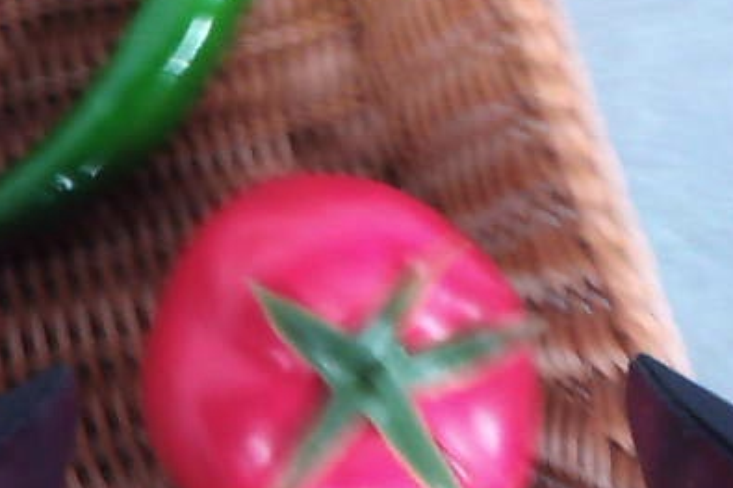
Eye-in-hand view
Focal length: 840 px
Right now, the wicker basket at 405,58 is 4.5 in from the gripper tips.
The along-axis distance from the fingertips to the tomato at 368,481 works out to 0.7 in.
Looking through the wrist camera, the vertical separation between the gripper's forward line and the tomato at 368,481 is 1.3 in down.
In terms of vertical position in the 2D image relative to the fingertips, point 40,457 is further down.
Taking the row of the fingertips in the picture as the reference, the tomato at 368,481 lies below it.
